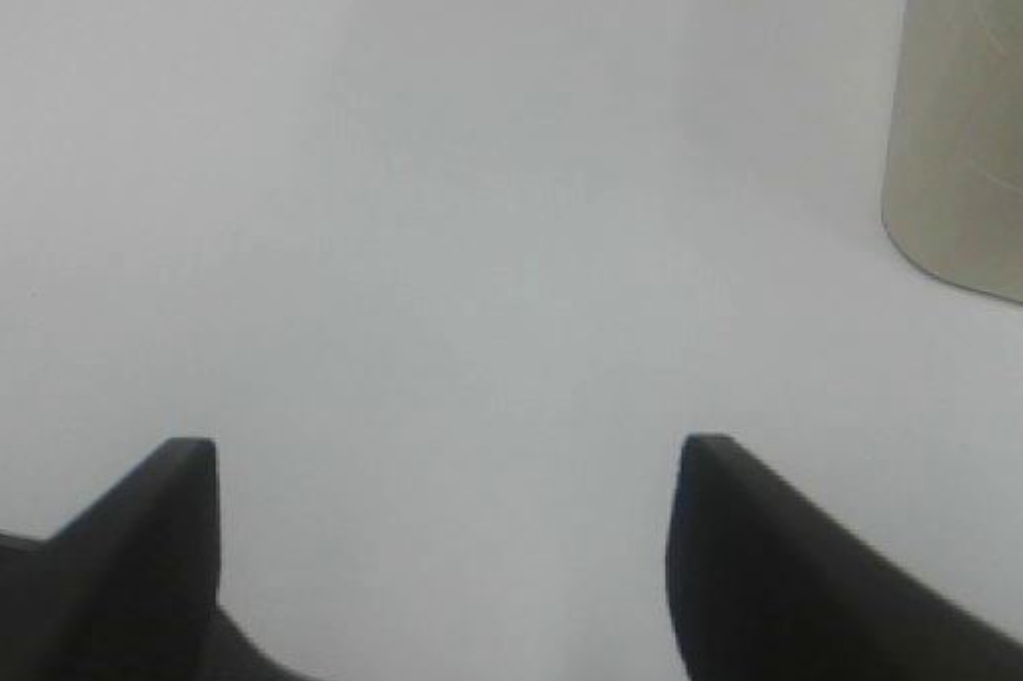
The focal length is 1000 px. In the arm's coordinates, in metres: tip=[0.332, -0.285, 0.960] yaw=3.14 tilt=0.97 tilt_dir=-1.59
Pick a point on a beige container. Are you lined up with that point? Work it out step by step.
Beige container: pixel (994, 66)
Where the gripper would land, going straight down: below the image
Offset right in the image ≈ 0.180 m
Offset up in the image ≈ 0.181 m
Image right, in the arm's axes = (cos(yaw), sin(yaw)) = (cos(3.14), sin(3.14)) = (-1.000, 0.002)
Image up, in the arm's axes = (-sin(yaw), cos(yaw)) = (-0.002, -1.000)
Move = offset right × image right + offset up × image up = 0.180 × (-1.000, 0.002) + 0.181 × (-0.002, -1.000) = (-0.180, -0.181) m
Goal = tip + move = (0.332, -0.285) + (-0.180, -0.181) = (0.152, -0.466) m
Length of the move = √((-0.180)² + (-0.181)²) = 0.255 m
Lined up (within 0.02 m)? 0.255 ≥ 0.02, so no
